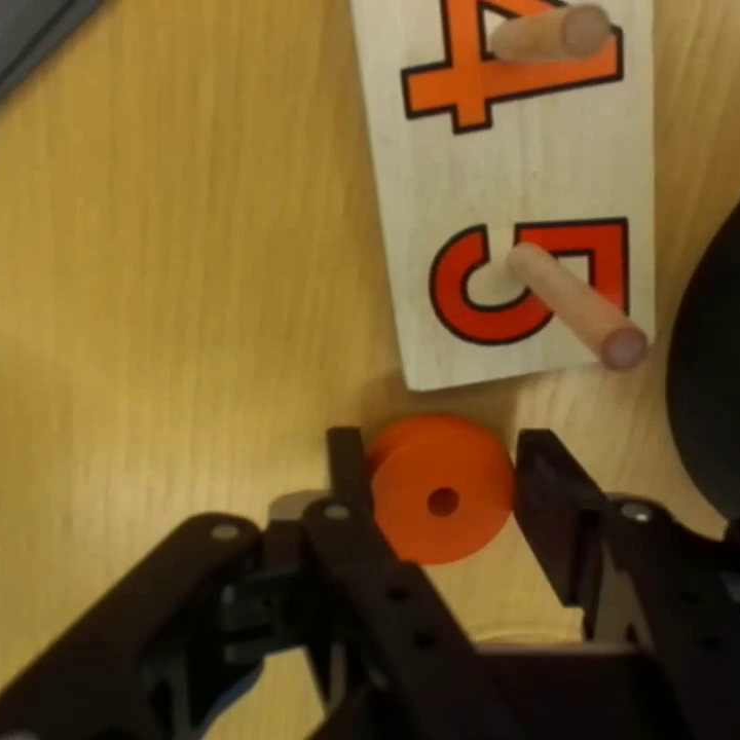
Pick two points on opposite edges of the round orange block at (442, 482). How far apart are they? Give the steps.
True size: about 3.5 cm
Edges: (434, 415), (452, 561)
Apparent size = sqrt((452 - 434)^2 + (561 - 415)^2) = 147 px
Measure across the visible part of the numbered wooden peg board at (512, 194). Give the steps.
True size: about 5.3 cm
Edges: (378, 195), (653, 193)
Apparent size = sqrt((653 - 378)^2 + (195 - 193)^2) = 275 px
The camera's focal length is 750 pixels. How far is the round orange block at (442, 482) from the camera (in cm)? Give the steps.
Depth = focal length * true size / apparent size = 750 * 3.5 / 147 = 17.9 cm
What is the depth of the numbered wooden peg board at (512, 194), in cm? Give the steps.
Depth = focal length * true size / apparent size = 750 * 5.3 / 275 = 14.5 cm
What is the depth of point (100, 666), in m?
0.090
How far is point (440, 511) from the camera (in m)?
0.170
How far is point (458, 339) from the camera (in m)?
0.157
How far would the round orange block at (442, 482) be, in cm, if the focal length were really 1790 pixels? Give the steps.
Depth = focal length * true size / apparent size = 1790 * 3.5 / 147 = 42.6 cm
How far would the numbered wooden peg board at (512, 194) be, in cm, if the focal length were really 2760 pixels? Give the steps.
Depth = focal length * true size / apparent size = 2760 * 5.3 / 275 = 53.2 cm
